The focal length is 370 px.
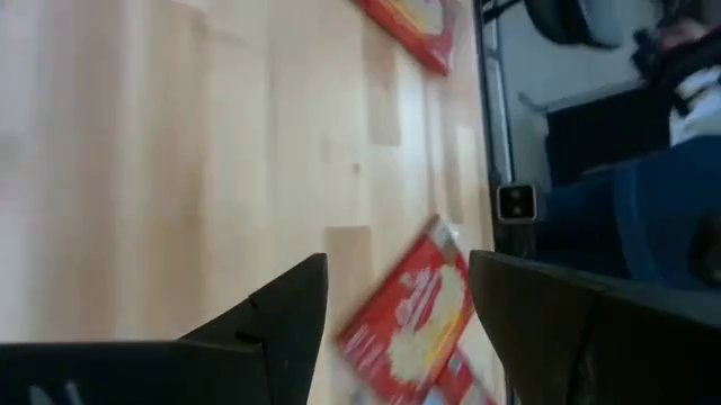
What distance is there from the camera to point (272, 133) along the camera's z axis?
0.28 metres

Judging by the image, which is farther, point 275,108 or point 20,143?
point 275,108

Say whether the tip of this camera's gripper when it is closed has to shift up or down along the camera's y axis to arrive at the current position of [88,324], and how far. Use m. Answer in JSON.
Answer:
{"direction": "down", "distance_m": 0.042}

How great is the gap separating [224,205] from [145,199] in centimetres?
4.6

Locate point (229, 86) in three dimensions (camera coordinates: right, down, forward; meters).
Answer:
(-0.097, -0.087, 0.262)

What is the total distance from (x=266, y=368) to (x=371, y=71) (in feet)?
1.11

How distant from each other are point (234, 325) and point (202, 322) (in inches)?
7.02

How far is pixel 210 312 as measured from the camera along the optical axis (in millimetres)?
223

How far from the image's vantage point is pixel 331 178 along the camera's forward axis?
304mm

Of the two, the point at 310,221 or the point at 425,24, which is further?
the point at 425,24

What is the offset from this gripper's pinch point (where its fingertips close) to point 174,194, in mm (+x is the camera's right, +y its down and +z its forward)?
(-127, -27, 114)

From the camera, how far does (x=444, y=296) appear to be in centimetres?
35.9

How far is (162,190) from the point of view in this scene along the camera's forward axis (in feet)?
0.72

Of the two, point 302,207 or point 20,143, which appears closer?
point 20,143

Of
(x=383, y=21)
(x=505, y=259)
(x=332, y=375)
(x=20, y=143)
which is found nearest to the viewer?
(x=505, y=259)

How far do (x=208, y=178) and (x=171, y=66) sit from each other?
7.8 centimetres

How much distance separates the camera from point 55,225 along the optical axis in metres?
0.18

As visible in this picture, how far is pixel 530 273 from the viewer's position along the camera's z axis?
0.261 feet

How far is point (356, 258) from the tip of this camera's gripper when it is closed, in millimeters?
196

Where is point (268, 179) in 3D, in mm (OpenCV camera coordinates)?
(-69, -20, 267)

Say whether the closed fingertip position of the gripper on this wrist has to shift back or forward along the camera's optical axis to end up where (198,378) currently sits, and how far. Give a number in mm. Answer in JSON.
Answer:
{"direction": "back", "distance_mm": 65}

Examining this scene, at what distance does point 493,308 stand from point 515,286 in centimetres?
1.4

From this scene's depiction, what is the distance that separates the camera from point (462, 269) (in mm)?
387

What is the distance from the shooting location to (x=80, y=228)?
0.19 m

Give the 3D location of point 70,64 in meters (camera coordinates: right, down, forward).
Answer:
(-0.165, -0.080, 0.203)

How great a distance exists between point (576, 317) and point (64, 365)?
2.75 inches

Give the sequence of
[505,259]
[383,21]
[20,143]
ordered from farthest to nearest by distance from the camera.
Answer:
[383,21]
[20,143]
[505,259]
